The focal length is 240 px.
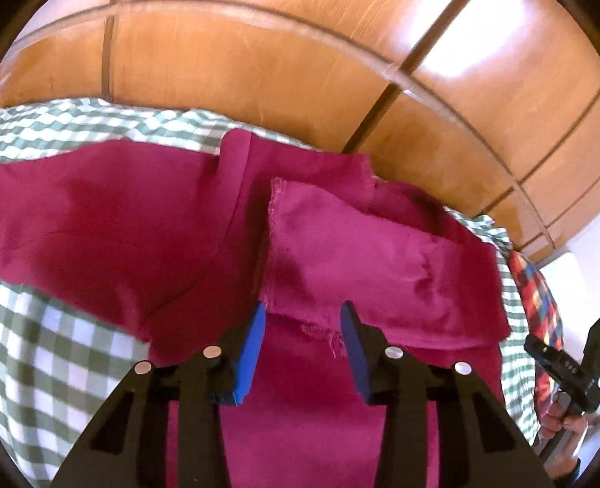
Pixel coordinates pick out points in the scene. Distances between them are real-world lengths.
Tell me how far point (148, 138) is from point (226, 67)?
0.436 ft

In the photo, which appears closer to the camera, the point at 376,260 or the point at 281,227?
the point at 281,227

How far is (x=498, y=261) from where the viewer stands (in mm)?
351

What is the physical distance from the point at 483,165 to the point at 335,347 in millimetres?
430

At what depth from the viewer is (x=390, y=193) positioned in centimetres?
27.2

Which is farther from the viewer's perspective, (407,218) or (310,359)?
(407,218)

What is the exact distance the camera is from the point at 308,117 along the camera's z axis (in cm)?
28.7

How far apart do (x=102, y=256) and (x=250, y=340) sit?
109 millimetres

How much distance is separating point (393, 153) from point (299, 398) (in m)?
0.347

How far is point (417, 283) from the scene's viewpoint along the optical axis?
0.181 meters

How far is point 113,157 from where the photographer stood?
13.7 cm

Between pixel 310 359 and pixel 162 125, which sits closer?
pixel 310 359

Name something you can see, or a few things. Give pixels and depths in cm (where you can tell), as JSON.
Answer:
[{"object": "crimson long-sleeved sweater", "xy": [302, 397], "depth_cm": 11.1}, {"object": "green-and-white checked cloth", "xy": [51, 358]}]

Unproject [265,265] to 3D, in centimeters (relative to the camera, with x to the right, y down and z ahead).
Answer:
(-2.0, 1.2, 13.8)

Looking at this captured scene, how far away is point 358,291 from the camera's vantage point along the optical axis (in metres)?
0.156

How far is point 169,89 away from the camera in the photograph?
0.227m

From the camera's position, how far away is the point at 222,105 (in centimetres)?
26.1

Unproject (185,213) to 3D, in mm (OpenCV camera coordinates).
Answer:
(-78, -21, 148)
